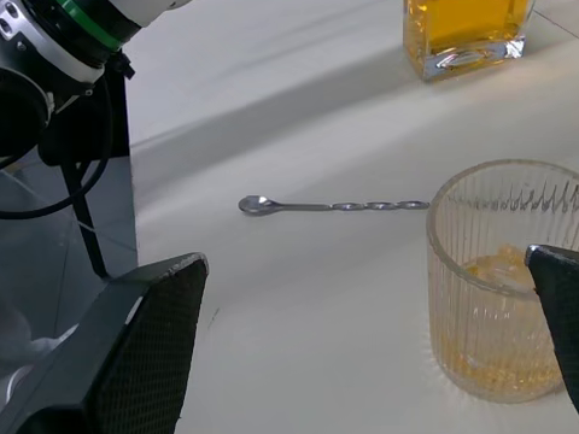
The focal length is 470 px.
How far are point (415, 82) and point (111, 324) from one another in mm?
381

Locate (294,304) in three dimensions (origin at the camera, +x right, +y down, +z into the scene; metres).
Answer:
(0.003, 0.051, 0.276)

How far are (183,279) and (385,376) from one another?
0.18 meters

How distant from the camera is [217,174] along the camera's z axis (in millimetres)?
373

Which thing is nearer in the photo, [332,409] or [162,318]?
[162,318]

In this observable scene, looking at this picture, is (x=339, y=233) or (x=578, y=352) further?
(x=339, y=233)

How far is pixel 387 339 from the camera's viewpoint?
9.79 inches

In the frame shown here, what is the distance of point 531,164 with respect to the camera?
0.19 metres

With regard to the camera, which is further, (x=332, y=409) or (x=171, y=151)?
(x=171, y=151)

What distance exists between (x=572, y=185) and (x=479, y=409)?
112mm

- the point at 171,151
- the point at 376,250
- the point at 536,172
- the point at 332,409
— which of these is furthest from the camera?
the point at 171,151

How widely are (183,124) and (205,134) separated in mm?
30

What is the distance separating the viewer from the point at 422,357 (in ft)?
0.78

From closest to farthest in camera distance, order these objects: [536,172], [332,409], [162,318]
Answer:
[162,318]
[536,172]
[332,409]

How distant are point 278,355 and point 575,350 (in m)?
0.19

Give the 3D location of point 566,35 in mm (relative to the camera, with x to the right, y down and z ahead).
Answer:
(243, -160, 398)

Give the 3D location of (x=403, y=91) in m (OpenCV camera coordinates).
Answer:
(0.096, -0.106, 0.394)

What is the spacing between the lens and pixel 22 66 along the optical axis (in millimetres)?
282

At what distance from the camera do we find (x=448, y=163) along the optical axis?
1.070 feet

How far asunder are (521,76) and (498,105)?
4.5 cm

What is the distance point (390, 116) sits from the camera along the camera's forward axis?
375 mm

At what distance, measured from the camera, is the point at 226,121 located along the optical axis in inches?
16.52

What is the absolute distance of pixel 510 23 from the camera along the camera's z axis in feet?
1.23
